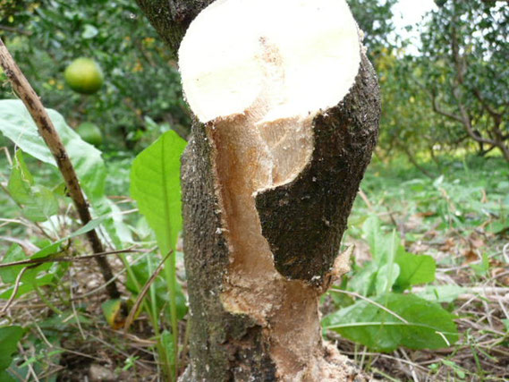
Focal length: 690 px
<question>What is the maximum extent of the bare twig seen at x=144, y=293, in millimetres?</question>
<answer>close to 86 mm</answer>
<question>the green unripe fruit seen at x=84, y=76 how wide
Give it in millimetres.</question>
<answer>61 mm, roughly.</answer>
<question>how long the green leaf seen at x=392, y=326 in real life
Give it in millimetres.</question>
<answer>Best guess, 127 mm.</answer>
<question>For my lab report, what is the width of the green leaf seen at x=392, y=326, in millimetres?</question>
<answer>It measures about 53 mm.</answer>
